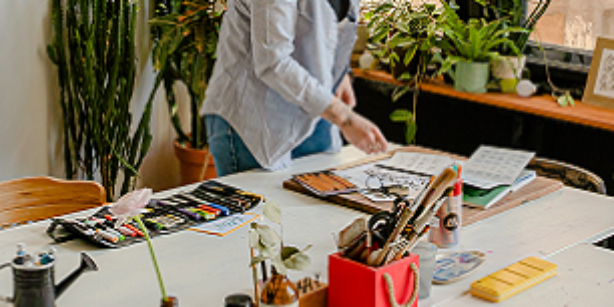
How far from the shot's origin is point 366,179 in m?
3.10

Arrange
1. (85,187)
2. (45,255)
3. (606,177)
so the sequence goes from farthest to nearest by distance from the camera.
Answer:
(606,177) > (85,187) > (45,255)

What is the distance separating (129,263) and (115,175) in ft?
6.54

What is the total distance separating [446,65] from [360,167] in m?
1.12

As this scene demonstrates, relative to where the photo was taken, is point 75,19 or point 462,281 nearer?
point 462,281

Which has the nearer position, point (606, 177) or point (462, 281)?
point (462, 281)

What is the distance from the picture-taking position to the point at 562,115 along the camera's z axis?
13.1 feet

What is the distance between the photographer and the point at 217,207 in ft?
9.44

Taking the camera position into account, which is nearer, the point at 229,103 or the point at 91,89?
the point at 229,103

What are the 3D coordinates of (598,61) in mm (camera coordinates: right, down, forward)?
(1008, -318, 4084)

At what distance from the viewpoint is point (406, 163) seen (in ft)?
10.7

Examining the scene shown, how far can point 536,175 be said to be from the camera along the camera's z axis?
3.27 m

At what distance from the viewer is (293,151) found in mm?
3494

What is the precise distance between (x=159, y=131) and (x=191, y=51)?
0.48 metres

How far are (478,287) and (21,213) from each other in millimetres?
1280

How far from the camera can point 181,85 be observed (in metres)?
4.83

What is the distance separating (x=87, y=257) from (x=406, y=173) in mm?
1037

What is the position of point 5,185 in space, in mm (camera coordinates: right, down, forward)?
(-767, 81, 3055)

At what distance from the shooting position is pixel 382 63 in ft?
15.2

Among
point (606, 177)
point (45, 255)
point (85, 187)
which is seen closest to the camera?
point (45, 255)

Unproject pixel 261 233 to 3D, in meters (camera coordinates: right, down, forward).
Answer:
(-0.08, 0.14, 2.06)

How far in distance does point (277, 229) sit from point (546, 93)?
1896 mm

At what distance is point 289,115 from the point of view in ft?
10.8
